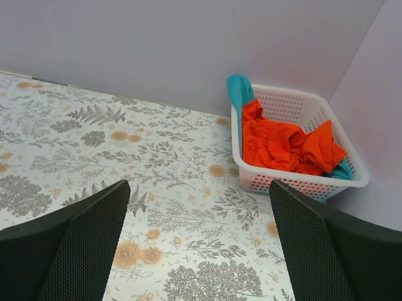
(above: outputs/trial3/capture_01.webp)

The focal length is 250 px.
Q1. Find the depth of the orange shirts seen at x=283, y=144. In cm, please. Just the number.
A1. 54.6

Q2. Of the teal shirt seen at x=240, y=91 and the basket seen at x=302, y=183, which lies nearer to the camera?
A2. basket

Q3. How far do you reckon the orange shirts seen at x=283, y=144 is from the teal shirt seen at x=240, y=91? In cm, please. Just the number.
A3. 18.6

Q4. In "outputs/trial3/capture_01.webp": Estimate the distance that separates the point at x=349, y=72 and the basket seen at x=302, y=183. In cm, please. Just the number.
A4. 36.2

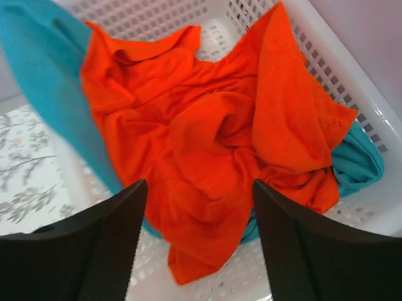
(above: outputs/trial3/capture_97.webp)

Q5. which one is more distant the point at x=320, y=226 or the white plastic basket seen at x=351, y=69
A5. white plastic basket seen at x=351, y=69

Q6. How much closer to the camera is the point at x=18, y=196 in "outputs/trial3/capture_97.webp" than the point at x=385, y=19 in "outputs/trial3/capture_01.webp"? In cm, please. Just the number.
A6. 19.8

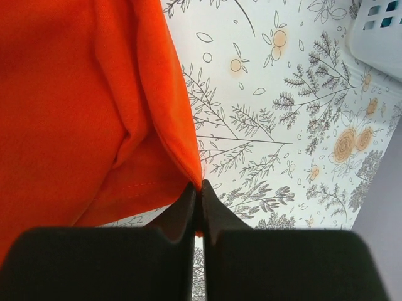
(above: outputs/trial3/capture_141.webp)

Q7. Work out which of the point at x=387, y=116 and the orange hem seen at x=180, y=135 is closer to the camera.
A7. orange hem seen at x=180, y=135

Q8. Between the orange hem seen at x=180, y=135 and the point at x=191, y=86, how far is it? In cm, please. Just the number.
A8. 3.9

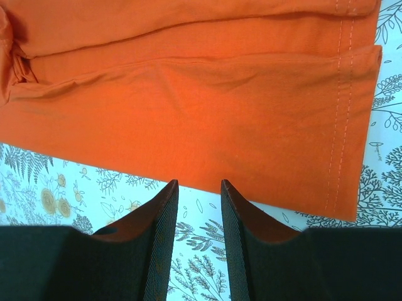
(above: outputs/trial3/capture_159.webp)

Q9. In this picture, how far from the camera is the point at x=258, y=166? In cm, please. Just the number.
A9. 18.3

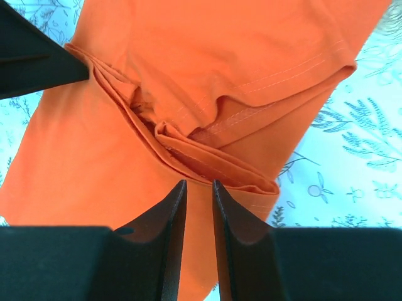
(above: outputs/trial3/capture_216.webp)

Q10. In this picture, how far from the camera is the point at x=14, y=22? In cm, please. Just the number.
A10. 16.4

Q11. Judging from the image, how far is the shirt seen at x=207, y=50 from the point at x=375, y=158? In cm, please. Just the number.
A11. 13.9

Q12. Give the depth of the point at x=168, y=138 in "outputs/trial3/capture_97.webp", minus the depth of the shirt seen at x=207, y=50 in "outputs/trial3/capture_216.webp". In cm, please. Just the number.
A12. 8.7

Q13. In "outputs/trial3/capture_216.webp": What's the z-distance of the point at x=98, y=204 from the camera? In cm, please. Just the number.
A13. 22.3

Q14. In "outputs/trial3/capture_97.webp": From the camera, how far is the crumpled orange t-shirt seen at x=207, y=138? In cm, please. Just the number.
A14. 21.5

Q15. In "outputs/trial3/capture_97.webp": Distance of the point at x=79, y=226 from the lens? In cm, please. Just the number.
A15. 7.8

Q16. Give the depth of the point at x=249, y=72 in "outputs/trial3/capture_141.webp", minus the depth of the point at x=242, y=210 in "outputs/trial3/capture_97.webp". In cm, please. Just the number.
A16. -6.3

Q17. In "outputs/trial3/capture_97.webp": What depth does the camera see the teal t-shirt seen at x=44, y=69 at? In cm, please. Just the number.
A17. 23.3

